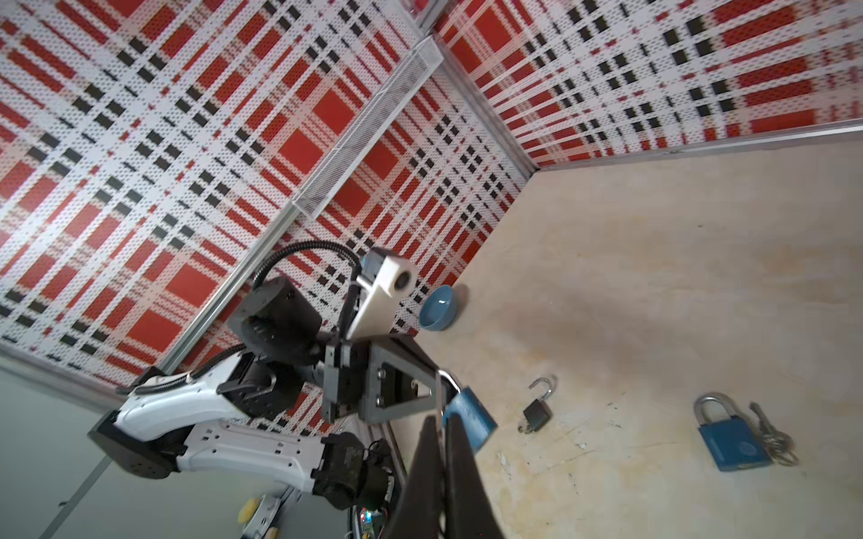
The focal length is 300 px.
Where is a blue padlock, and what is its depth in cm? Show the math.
Position in the image: (735, 448)
Edge pixels: (708, 447), (746, 422)
Span in the image = √((746 − 708)² + (447 − 422)²) = 45 px
Physical span ≈ 3.9 cm
Distance from the camera = focal length × physical span / span in the image = 300 × 3.9 / 45 = 26.0 cm
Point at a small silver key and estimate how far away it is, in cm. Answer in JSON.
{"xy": [777, 442], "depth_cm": 26.0}
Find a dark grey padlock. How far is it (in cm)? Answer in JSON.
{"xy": [537, 414], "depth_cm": 42.5}
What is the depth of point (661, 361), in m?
0.36
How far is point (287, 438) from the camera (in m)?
0.49
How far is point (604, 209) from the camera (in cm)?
57.8
